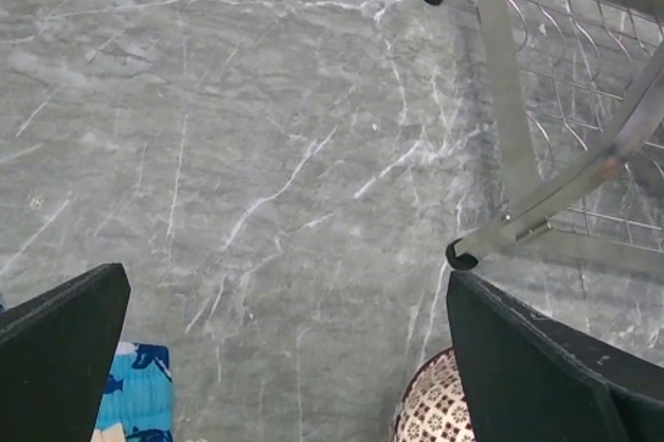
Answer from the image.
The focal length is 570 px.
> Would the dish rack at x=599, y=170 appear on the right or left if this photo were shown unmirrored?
Right.
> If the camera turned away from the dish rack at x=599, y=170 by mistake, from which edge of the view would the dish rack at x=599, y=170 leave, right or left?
Right.
